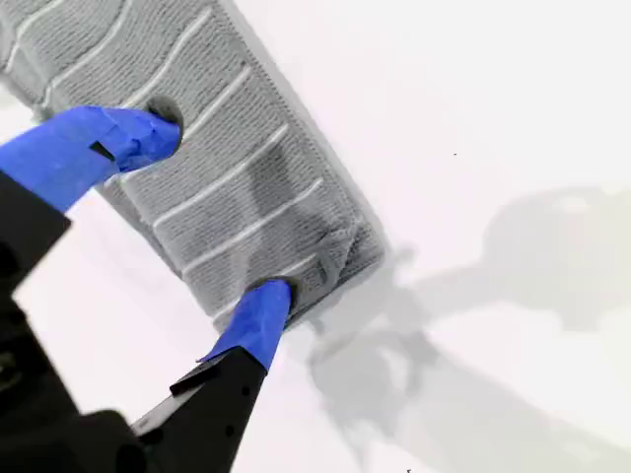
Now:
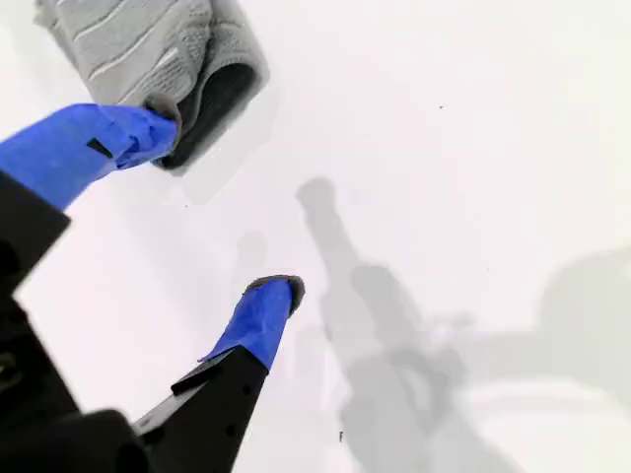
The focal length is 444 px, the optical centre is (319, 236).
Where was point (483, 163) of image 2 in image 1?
[512, 192]
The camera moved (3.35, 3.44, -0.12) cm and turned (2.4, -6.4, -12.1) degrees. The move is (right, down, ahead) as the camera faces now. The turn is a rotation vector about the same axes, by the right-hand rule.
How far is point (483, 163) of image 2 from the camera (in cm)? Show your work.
Match in image 1: (512, 192)
Lens distortion: small
With the camera's turn undone = (512, 192) rotated by (-2.4, 6.4, 12.1) degrees = (577, 258)
Parallax in y = 258 - 163 = 95 px
Pixels from centre = 258 - 236 = 22 px
Depth = (focal length * move down - pixels from centre * move ahead) / parallax = (444 * 3.44 - 22 * (-0.12)) / 95 = (1527.36 - (-2.64)) / 95 = 1530 / 95 = 16.1 cm
